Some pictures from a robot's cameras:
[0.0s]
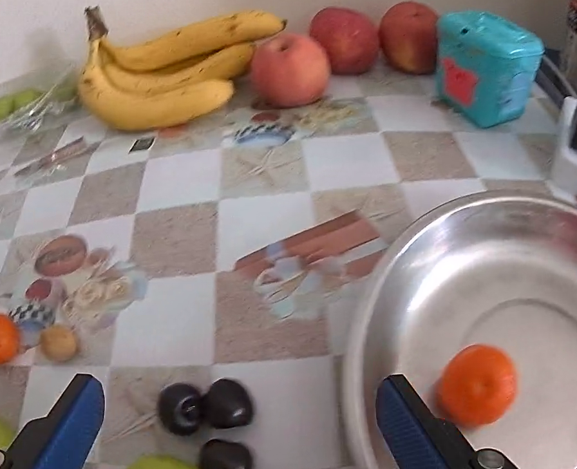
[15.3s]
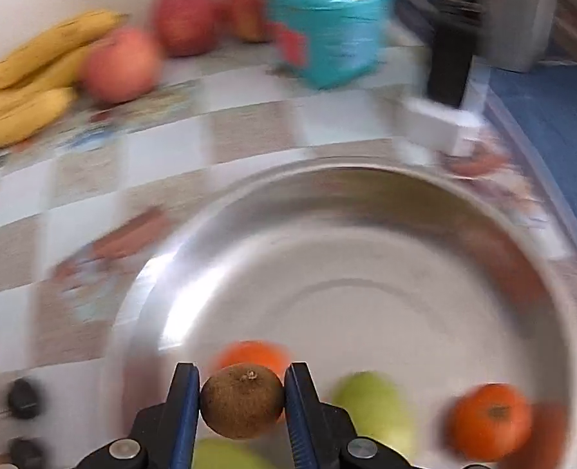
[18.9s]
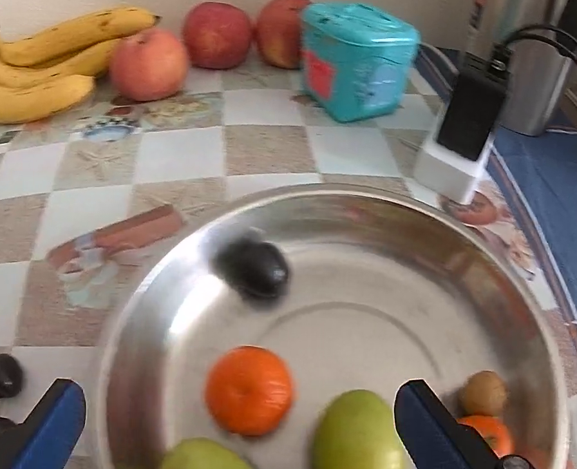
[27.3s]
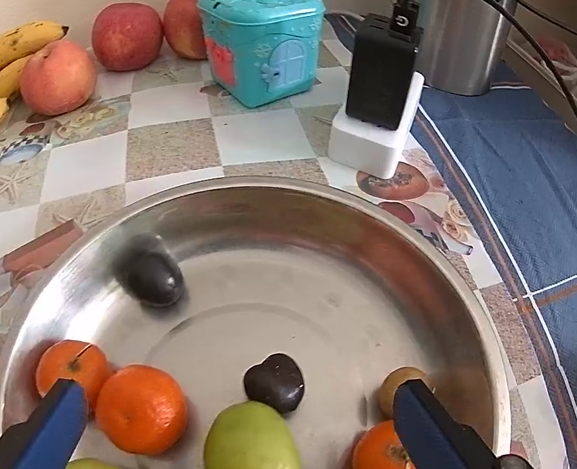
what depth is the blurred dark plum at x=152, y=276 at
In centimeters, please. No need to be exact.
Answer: 19
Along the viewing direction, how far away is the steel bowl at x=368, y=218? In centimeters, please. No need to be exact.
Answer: 20
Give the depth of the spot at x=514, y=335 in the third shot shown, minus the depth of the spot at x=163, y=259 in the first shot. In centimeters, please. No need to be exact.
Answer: -7
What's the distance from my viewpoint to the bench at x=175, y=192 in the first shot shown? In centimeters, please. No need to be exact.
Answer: 30
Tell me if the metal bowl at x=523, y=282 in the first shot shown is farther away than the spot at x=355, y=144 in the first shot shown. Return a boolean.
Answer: false
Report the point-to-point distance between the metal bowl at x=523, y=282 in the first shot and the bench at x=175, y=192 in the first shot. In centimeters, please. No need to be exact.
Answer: 26
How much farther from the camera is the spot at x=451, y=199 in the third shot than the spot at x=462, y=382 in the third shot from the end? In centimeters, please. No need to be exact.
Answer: 10
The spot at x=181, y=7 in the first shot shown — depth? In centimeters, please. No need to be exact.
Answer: 40
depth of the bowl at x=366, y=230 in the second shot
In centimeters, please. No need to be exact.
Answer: 23
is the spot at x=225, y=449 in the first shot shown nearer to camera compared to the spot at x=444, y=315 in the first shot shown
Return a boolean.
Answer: true
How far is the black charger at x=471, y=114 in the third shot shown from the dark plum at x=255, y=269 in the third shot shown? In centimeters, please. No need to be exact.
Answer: 18
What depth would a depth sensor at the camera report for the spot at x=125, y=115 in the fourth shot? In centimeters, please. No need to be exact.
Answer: 30
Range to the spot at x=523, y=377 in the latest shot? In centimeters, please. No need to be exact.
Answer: 18
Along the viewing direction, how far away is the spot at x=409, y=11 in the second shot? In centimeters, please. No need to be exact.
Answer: 39
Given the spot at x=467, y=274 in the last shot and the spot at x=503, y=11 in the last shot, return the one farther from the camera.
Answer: spot at x=467, y=274 in the last shot
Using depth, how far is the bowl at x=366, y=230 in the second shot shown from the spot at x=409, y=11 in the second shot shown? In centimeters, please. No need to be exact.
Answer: 32
